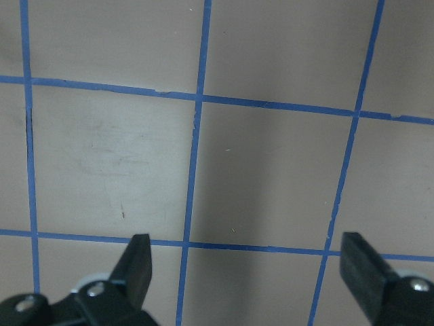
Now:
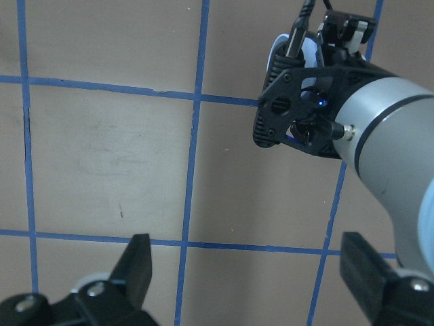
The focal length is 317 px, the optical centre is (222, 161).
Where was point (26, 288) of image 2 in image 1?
[26, 288]
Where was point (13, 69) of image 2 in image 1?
[16, 70]
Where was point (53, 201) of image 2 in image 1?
[55, 201]
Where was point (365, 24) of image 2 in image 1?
moved
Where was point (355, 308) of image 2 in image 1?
[356, 309]
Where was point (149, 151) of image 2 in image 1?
[151, 152]
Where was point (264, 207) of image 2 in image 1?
[266, 208]
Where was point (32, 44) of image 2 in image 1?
[35, 45]
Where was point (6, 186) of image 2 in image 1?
[8, 186]
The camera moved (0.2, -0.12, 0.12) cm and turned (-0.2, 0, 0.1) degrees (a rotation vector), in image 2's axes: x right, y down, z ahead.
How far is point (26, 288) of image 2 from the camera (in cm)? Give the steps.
Match in image 1: (26, 288)
Lens distortion: small
Without the rotation = (26, 288) rotated by (0.2, 0, -0.1) degrees = (26, 287)
Parallax in y = 287 - 288 = -1 px, too small to triangulate
Depth by eye ≈ 52.4 cm
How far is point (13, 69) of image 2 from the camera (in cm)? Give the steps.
Match in image 1: (16, 70)
Lens distortion: small
Without the rotation = (16, 70) rotated by (0.2, 0, -0.1) degrees = (16, 69)
Parallax in x = 16 - 13 = 3 px, too small to triangulate
Depth by eye ≈ 43.0 cm
